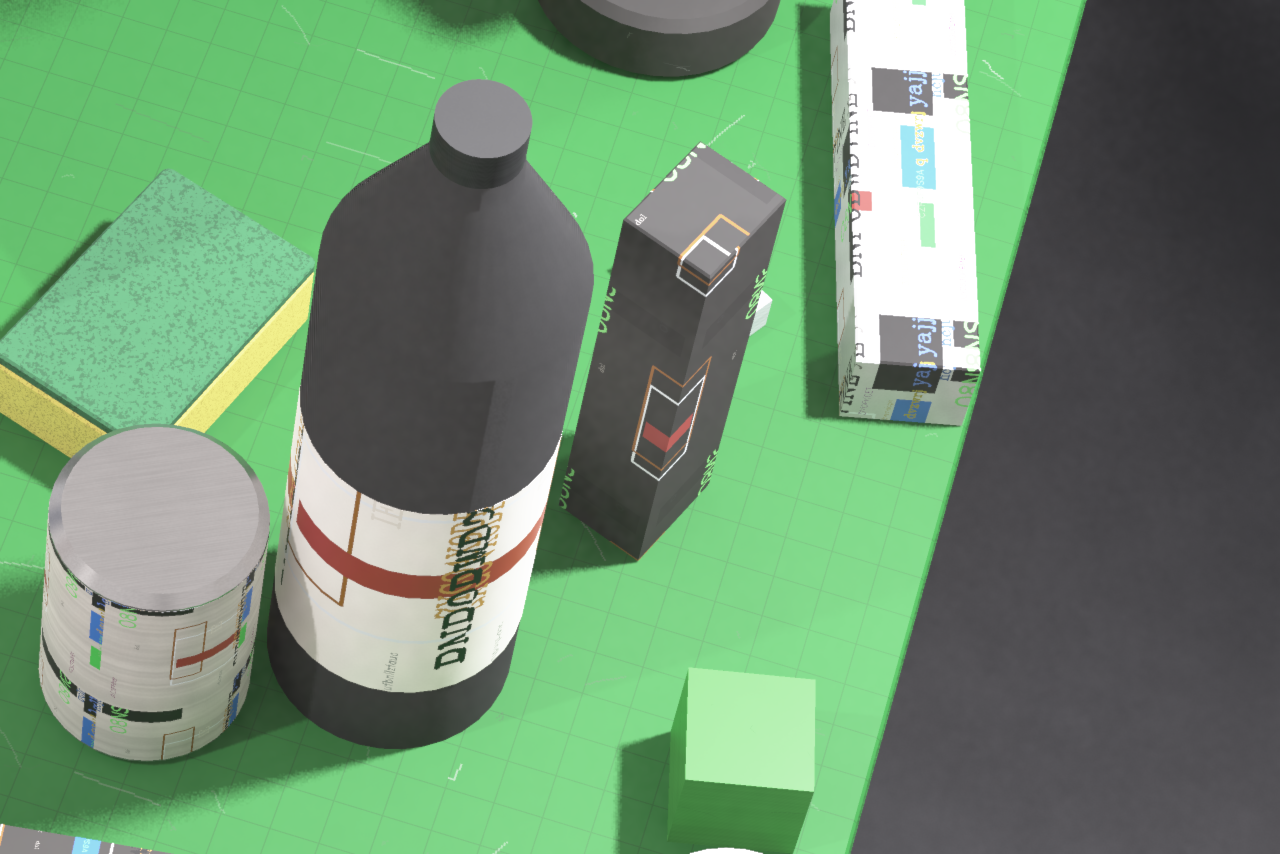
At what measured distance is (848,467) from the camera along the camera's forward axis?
1770 mm

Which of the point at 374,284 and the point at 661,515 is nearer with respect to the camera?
the point at 374,284

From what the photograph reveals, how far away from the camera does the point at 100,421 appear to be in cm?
169.3

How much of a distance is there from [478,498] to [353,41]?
0.35m

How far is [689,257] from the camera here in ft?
5.21

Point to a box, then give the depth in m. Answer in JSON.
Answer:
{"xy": [903, 211], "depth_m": 1.791}

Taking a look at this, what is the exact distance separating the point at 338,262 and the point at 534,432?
0.09 m

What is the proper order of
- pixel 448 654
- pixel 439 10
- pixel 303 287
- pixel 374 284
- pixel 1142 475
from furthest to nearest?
pixel 1142 475 → pixel 439 10 → pixel 303 287 → pixel 448 654 → pixel 374 284

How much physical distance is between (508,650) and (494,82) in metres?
0.28

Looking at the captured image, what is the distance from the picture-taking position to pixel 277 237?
1.75m

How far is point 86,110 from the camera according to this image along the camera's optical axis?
5.948 ft

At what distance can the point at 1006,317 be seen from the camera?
9.404ft

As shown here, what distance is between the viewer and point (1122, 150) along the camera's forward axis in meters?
2.95

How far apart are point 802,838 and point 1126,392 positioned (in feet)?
3.94

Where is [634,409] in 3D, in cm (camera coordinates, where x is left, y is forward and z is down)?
(0.2, 166.8, -0.6)

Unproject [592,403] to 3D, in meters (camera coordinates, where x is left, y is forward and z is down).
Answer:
(0.017, 1.682, -0.008)

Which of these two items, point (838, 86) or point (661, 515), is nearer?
point (661, 515)

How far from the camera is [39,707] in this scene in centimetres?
166.7
